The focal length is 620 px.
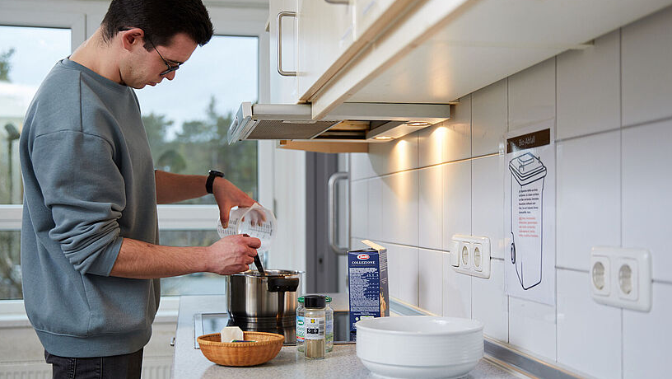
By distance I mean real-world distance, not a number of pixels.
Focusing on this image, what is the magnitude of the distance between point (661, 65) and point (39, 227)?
122 centimetres

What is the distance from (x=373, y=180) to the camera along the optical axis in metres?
2.19

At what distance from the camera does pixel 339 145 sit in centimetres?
217

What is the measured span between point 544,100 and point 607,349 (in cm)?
43

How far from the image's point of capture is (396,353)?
1066 mm

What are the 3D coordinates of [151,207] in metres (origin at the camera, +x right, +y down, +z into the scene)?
(-0.45, 0.04, 1.52)

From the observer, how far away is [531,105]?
1134 millimetres

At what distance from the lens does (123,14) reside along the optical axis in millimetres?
1400

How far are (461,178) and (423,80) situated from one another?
13.3 inches

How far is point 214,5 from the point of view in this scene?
10.8ft

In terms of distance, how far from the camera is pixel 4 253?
3.08 meters

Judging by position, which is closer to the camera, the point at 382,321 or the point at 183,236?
the point at 382,321

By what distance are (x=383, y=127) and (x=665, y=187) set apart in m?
1.05

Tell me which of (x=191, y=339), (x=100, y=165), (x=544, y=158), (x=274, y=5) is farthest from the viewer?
(x=274, y=5)

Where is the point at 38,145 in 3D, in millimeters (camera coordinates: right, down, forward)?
(-613, -91, 1275)

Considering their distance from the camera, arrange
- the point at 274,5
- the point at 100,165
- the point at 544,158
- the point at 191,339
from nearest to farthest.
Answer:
the point at 544,158, the point at 100,165, the point at 191,339, the point at 274,5

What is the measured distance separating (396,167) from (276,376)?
91cm

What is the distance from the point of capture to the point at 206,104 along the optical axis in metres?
3.31

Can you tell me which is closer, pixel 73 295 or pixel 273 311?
pixel 73 295

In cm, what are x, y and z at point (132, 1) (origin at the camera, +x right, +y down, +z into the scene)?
(-46, -42, 139)

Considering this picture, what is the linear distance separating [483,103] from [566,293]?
0.48 m

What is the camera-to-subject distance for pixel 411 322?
126 centimetres

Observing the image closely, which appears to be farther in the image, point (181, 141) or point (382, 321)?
point (181, 141)
